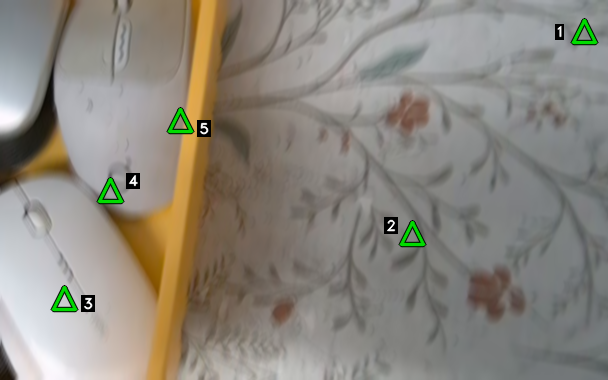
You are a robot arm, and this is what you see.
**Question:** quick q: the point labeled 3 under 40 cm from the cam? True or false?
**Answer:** True

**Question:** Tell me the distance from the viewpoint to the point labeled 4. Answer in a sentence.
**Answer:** From the viewpoint of this photo, the point labeled 4 is 20.8 cm away.

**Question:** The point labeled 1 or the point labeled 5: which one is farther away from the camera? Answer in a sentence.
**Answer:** Of the point labeled 1 and the point labeled 5, the more distant from the viewpoint is the point labeled 1.

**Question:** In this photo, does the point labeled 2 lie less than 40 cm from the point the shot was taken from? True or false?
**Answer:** True

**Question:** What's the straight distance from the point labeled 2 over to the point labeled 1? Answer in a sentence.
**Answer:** A straight line from the point labeled 2 to the point labeled 1 would be 9.9 cm long.

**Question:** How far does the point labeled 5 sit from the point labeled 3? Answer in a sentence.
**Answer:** Measured point to point, the point labeled 3 and the point labeled 5 are 8.5 cm apart.

